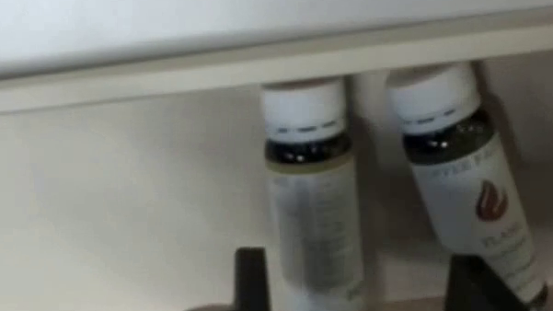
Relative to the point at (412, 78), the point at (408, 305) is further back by 4.1cm.
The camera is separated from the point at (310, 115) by 17.2cm.
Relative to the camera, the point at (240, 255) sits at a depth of 15.9cm.
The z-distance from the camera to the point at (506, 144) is 19.9cm.
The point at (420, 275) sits 21.1cm from the camera.
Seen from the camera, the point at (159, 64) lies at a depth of 17.3cm.
